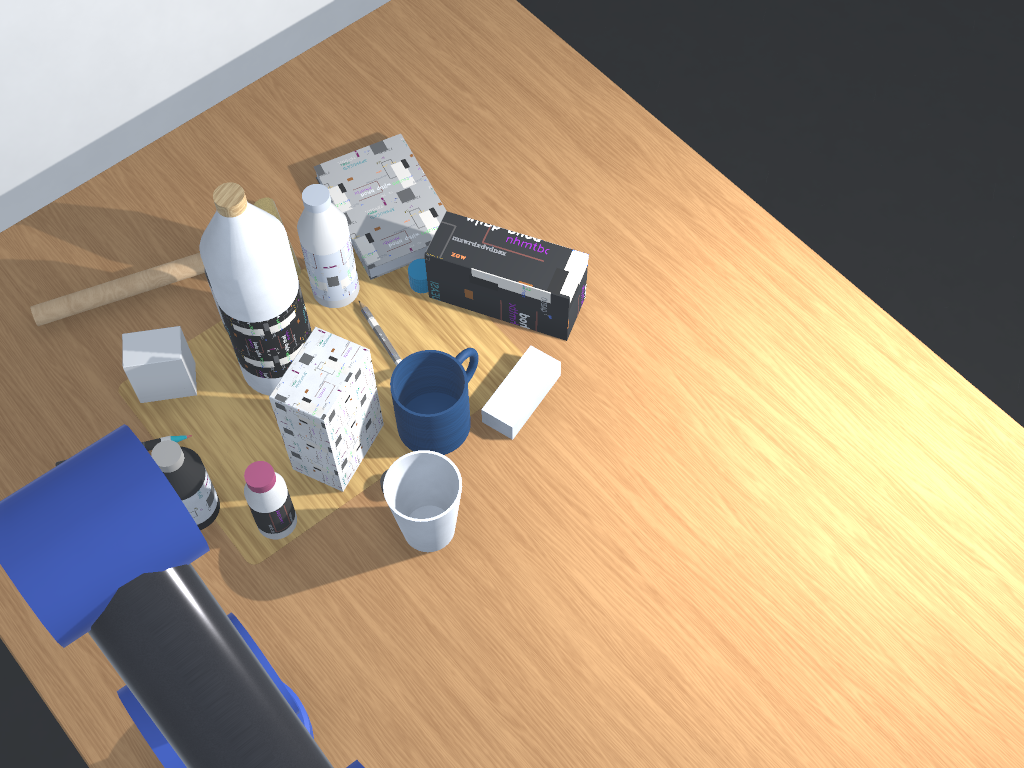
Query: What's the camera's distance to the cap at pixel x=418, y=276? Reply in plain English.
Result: 5.2 feet.
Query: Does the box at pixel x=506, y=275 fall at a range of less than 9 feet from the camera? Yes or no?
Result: yes
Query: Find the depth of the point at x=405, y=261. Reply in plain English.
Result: 5.3 feet.
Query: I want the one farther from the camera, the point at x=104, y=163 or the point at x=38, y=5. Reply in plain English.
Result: The point at x=104, y=163 is farther.
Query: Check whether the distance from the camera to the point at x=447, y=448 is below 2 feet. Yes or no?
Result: no
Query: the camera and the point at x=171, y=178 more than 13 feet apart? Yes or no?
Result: no
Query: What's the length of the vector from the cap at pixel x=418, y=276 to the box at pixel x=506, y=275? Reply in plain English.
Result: Around 0.4 feet.
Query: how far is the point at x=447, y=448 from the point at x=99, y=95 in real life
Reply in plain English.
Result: roughly 2.2 feet
